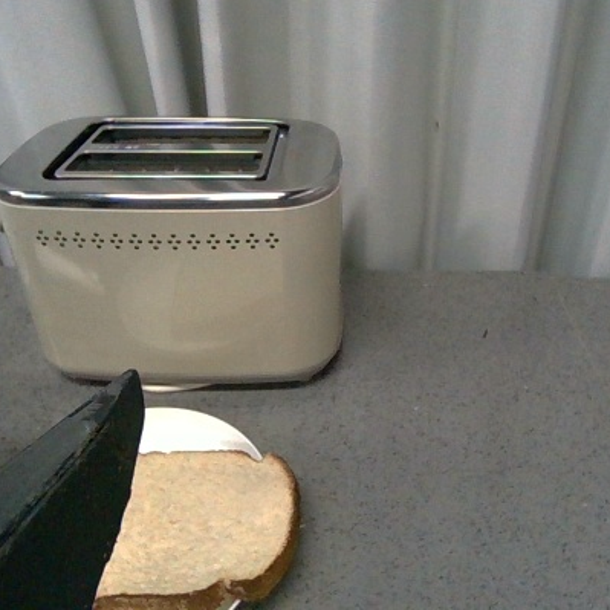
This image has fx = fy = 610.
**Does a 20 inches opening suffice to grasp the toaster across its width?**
Yep

